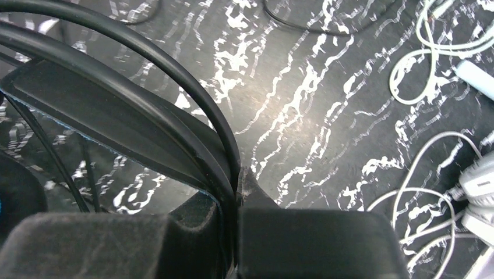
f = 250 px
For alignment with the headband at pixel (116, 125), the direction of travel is left.
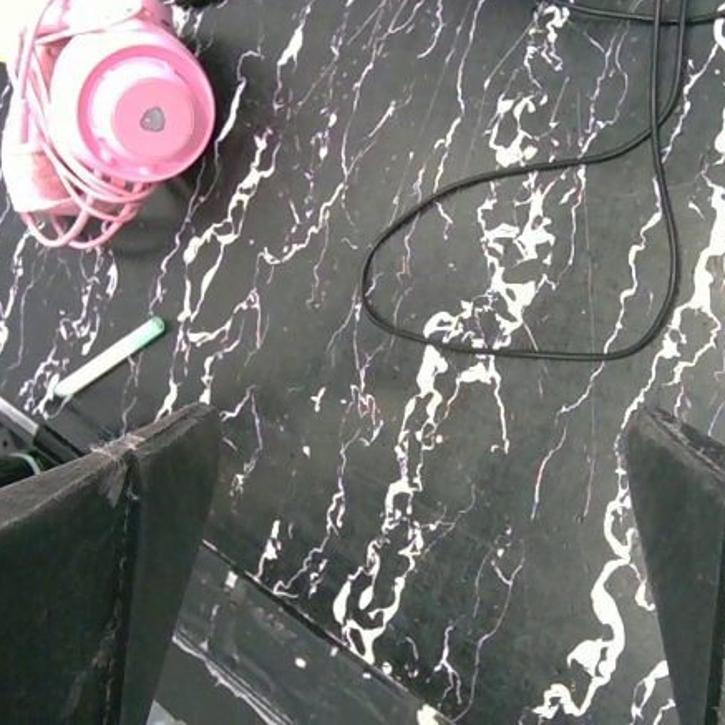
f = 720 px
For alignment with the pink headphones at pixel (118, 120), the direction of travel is left.
